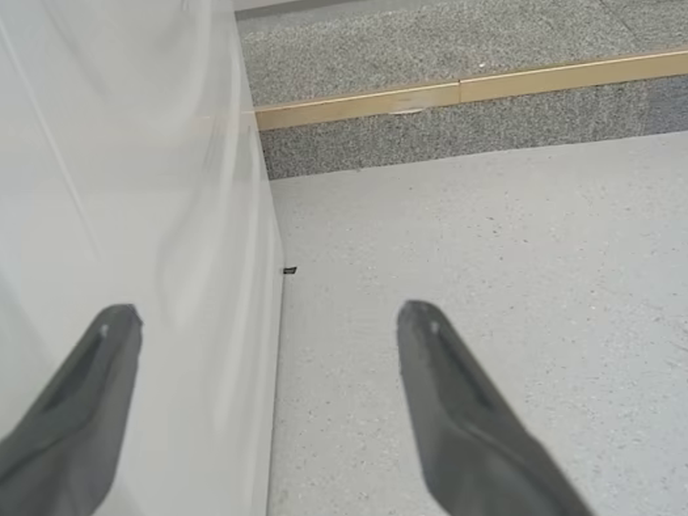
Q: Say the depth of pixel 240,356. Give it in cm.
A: 51.2 centimetres
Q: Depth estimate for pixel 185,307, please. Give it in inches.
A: 14.8 inches
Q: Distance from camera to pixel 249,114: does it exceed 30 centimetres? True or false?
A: True
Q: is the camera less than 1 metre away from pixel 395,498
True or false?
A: True
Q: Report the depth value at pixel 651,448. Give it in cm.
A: 59.4 centimetres
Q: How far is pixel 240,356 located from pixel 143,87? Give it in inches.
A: 9.8 inches
